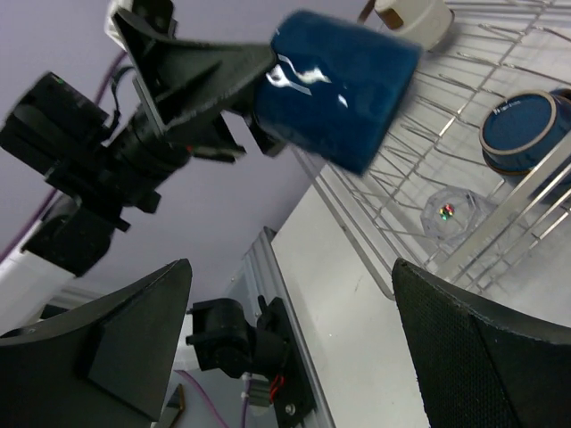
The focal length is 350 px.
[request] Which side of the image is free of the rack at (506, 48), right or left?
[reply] left
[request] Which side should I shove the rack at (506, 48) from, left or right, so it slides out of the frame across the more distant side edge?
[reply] right
